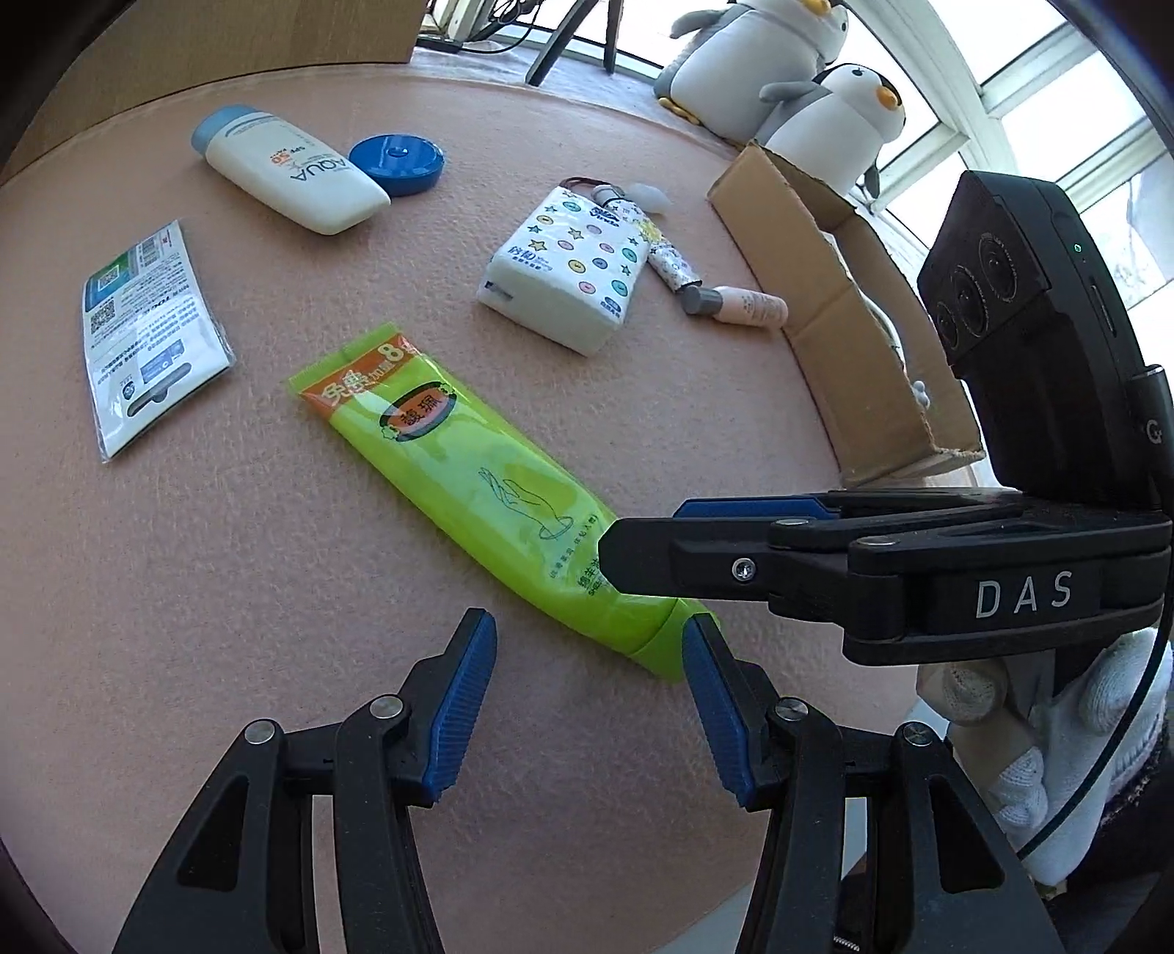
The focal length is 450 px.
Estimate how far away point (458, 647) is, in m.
0.10
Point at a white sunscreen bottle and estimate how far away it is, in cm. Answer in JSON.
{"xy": [303, 190], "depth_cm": 11.8}
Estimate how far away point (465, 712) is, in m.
0.09
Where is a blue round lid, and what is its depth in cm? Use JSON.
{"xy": [405, 164], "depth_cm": 15.6}
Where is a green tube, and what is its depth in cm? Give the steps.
Position in the image: (519, 514)
Endpoints: (466, 551), (547, 455)
Span in pixels = sqrt((547 - 466)^2 + (551 - 455)^2) = 126 px
True span ≈ 3.8 cm
Distance from the camera = focal length * true span / span in pixels = 450 * 3.8 / 126 = 13.6 cm
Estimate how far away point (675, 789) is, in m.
0.13
